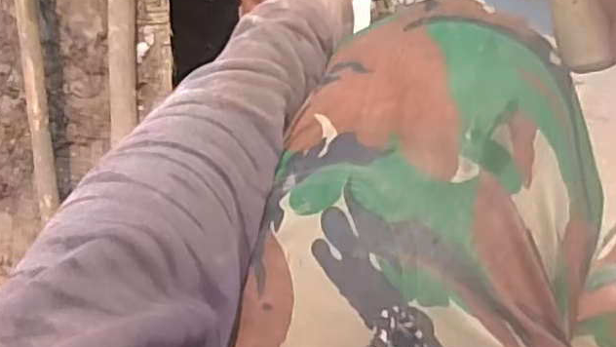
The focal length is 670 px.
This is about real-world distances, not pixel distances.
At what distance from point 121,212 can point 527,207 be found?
0.208 m

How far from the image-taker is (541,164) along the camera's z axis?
0.368 meters

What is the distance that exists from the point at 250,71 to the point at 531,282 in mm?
196

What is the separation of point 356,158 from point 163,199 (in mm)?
107

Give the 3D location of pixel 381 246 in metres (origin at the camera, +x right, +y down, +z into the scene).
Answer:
(0.036, 0.037, 0.362)

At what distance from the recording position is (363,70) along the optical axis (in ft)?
1.256

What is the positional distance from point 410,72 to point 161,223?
0.152 metres

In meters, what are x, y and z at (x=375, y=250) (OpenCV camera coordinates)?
(0.033, 0.039, 0.363)

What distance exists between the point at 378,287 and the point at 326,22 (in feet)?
0.594

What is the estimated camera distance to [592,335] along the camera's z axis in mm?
762

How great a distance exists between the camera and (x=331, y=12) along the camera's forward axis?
0.461m

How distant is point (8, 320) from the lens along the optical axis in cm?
25.8

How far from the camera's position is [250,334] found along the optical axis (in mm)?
392

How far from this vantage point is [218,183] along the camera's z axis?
355mm

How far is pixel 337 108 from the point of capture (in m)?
0.383

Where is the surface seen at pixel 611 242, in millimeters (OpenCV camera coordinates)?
(326, 73, 812)

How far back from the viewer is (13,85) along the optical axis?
1263 millimetres
